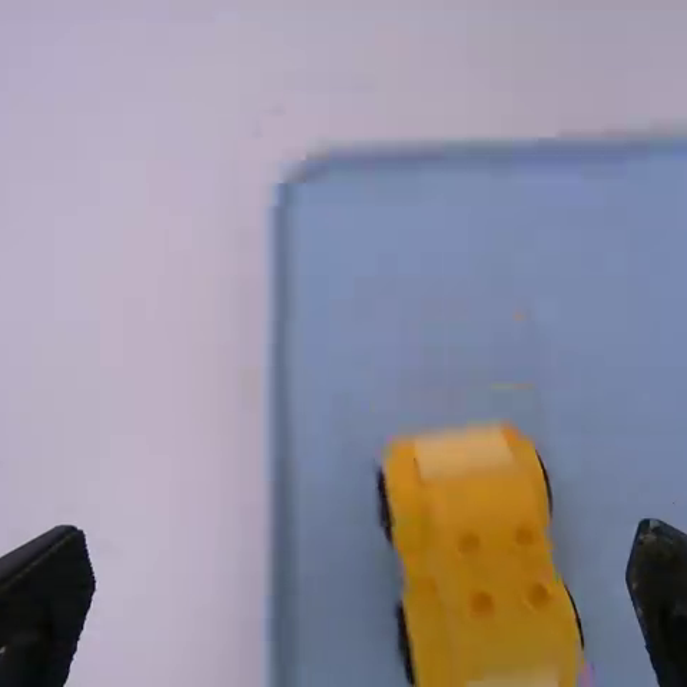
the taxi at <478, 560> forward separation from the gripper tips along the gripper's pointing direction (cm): 5.1
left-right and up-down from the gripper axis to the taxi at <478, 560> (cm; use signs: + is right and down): [3.6, 5.5]
